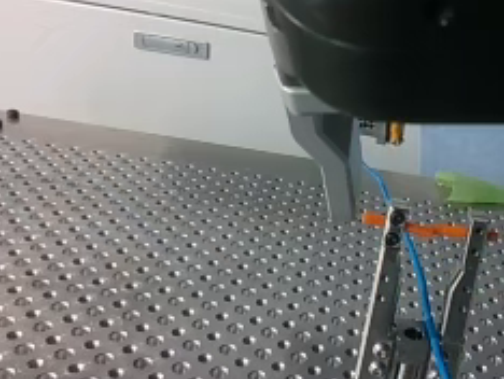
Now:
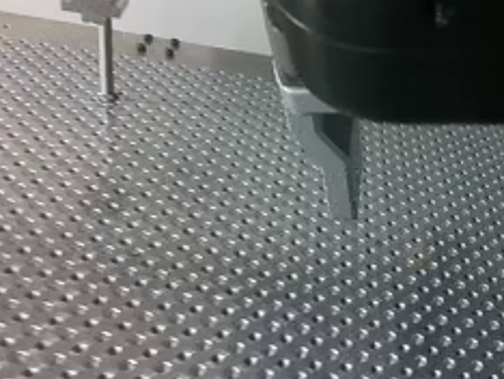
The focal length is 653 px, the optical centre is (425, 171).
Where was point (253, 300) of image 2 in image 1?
out of view
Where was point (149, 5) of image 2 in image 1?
[72, 101]
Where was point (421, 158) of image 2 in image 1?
[275, 244]
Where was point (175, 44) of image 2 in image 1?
[14, 115]
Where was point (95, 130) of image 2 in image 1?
out of view
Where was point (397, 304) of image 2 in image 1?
out of view
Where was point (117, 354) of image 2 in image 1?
out of view
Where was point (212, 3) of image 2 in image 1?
[140, 97]
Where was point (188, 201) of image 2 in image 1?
out of view
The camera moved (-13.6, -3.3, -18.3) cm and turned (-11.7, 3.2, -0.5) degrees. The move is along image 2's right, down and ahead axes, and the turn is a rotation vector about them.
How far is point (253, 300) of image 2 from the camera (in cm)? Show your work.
Match in image 1: out of view, so can't triangulate
Estimated depth: about 45.6 cm
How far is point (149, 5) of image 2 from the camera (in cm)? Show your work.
Match in image 1: (72, 101)
Lens distortion: small
Without the rotation = (72, 101) rotated by (11.7, -3.2, 0.5) degrees = (7, -47)
Disparity in x = 7 - 149 = -142 px
Pixels from centre = 7 - 425 = -418 px
Depth = (focal length * move right - pixels from centre * move ahead) / disparity = (653 * (-13.6) - (-418) * (-18.3)) / (-142) = (-8880.8 - 7649.4) / (-142) = -16530.2 / (-142) = 116.4 cm
